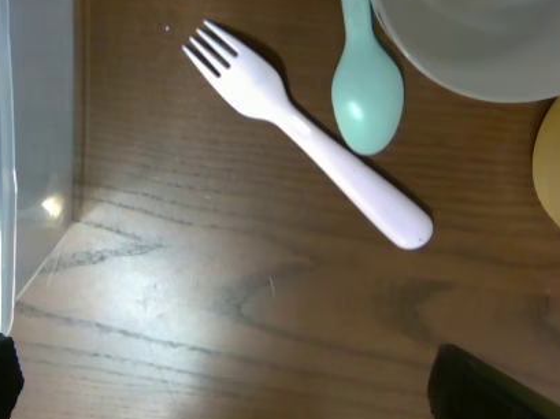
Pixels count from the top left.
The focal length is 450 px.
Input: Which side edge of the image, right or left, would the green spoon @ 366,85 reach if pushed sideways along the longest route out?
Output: Left.
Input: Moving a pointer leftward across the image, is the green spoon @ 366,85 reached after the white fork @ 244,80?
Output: No.
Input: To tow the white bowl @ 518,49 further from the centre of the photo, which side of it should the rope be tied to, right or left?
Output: Right.
